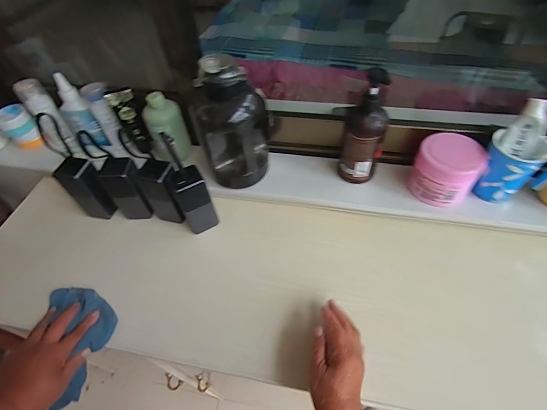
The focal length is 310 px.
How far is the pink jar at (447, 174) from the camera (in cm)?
54.4
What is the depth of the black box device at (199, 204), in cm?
55.5
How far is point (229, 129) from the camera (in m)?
0.498
